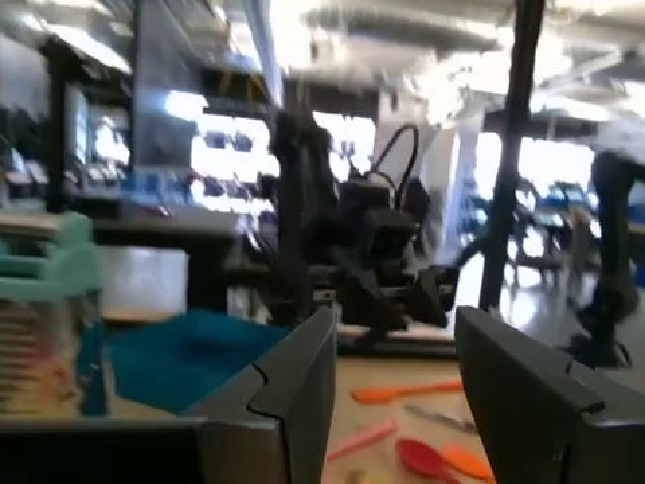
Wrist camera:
The distance from the camera to pixel [569, 175] is 463 centimetres.
From the viewpoint of this photo, pixel [367, 390] is 63 centimetres away.
Pixel [644, 66] lies at roughly 413 centimetres from the camera.
Along the camera's viewing axis, pixel [532, 317] is 356 centimetres out.
Pixel [644, 66] lies at a distance from pixel [595, 92] of about 48 centimetres.
